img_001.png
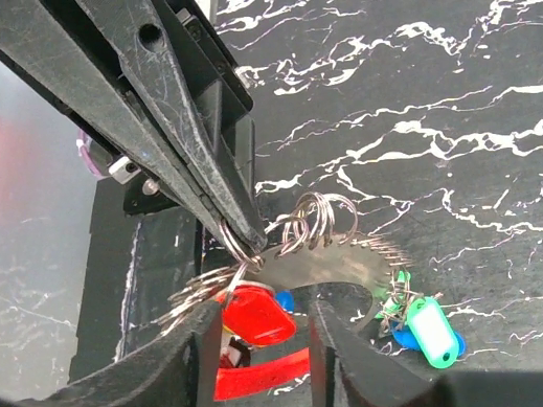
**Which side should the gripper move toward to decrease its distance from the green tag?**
right

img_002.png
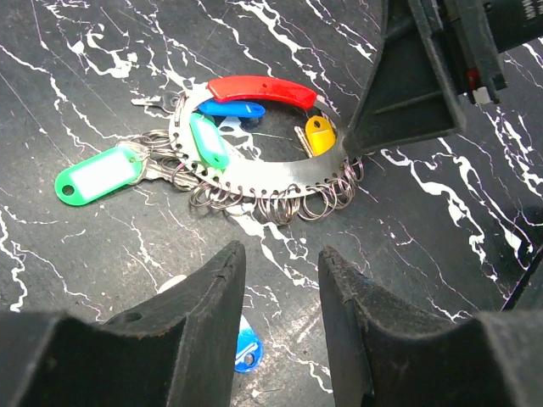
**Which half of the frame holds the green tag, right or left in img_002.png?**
left

